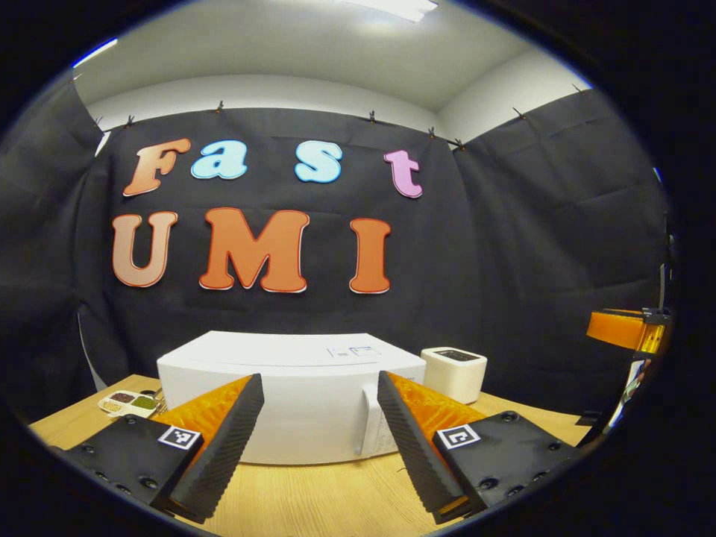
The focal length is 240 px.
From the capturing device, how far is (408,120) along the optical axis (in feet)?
5.052

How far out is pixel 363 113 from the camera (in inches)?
53.65

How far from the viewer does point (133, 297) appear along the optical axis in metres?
0.571

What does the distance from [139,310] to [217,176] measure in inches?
25.64

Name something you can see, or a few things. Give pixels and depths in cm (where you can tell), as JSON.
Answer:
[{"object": "wooden table", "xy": [317, 500]}, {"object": "control panel", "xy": [376, 429], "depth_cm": 28.0}, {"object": "closed white microwave oven", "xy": [294, 395], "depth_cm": 28.0}]

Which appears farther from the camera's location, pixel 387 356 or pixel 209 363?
pixel 387 356

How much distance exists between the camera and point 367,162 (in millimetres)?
915

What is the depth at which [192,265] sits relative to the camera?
2.158ft

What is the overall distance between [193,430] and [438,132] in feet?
7.460

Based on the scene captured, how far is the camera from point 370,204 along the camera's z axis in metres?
0.862

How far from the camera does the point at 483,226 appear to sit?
0.939 meters

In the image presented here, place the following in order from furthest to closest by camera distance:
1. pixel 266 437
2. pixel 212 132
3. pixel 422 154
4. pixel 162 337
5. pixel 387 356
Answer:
pixel 422 154 → pixel 212 132 → pixel 162 337 → pixel 387 356 → pixel 266 437

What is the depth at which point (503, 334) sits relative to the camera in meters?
0.800

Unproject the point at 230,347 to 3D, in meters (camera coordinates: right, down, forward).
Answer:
(-0.237, 0.174, 0.381)

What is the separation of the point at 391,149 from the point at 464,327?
2.978ft

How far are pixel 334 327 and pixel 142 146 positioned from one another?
1256 millimetres

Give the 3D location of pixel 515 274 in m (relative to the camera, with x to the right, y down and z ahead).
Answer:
(0.696, 0.025, 0.878)

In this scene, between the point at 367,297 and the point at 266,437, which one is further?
the point at 367,297
